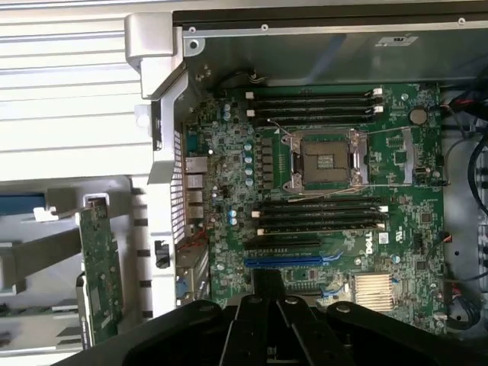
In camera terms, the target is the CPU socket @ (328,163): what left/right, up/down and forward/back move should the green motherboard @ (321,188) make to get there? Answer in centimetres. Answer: right: 0.8; up: 3.0; back: 0.0
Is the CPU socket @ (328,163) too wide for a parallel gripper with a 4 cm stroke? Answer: yes
